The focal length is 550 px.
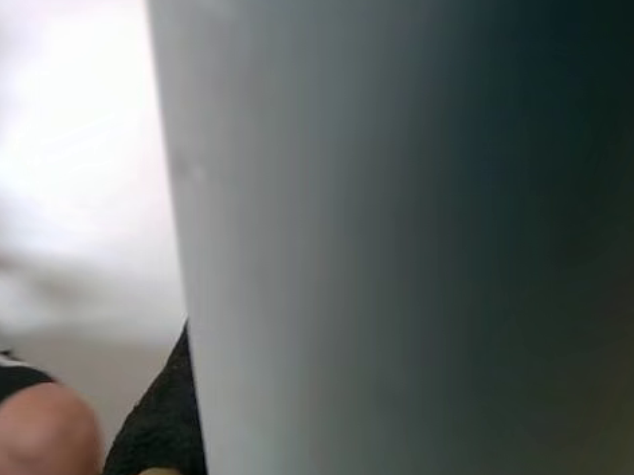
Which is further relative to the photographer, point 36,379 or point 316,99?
point 36,379

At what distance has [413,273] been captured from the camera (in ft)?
0.16

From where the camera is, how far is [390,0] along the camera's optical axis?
0.132 ft

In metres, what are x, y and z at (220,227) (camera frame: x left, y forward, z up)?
(0.010, 0.055, 0.001)

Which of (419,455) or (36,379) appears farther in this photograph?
(36,379)

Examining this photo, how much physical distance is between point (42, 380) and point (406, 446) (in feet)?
2.64

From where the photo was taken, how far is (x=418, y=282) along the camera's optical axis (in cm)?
4.8

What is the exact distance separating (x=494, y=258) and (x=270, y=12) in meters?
0.03

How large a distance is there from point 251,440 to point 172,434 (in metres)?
0.01

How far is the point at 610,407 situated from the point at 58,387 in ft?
2.63

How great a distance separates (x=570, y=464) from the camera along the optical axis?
0.06 metres

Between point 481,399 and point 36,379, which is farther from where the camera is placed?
point 36,379

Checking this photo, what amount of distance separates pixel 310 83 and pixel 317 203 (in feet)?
0.03

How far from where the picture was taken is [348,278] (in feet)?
0.16

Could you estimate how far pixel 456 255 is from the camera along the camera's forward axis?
0.05 metres

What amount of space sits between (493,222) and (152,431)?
48mm

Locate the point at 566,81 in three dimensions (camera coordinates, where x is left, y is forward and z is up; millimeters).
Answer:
(-19, 41, 12)

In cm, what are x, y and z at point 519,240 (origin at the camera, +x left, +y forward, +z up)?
(-1.7, 4.5, 0.0)

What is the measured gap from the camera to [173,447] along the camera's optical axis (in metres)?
0.07

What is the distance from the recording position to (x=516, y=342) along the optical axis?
0.160 ft

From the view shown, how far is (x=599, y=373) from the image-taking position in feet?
0.17
